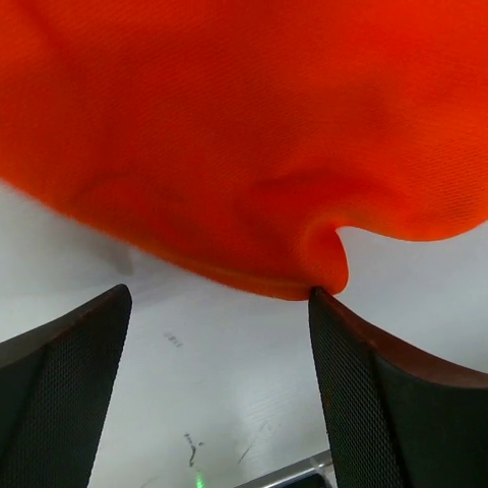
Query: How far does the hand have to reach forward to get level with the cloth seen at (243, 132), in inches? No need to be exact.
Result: 1 in
